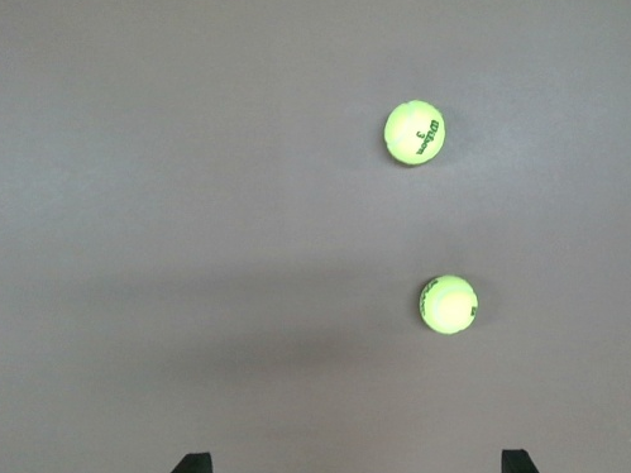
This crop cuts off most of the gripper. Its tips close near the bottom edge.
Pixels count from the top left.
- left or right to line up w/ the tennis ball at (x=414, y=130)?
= right
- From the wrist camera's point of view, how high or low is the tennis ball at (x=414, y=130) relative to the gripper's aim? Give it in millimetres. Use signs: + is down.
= -178
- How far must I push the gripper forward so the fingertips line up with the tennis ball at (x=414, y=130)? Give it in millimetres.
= 381
